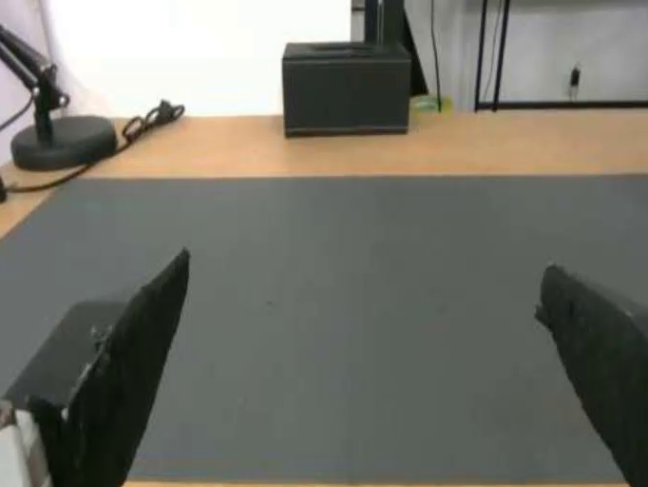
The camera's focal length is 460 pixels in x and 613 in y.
Q1. What's the camera's distance to the spot at (x=461, y=417)?
A1. 31.4cm

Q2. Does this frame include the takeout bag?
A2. No

